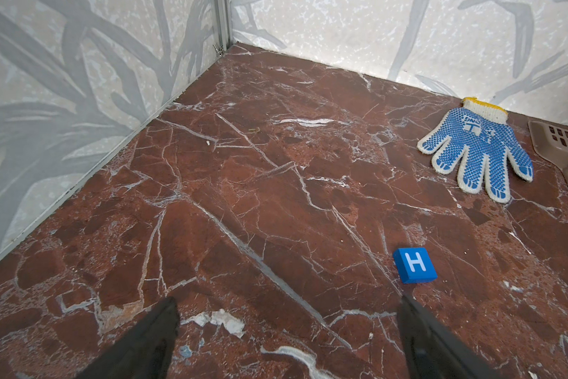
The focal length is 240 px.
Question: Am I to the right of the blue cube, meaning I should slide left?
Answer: no

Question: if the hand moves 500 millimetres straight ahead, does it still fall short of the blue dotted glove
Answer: no

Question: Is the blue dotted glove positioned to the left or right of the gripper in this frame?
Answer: right

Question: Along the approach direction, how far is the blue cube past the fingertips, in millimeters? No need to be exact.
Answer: about 114 millimetres

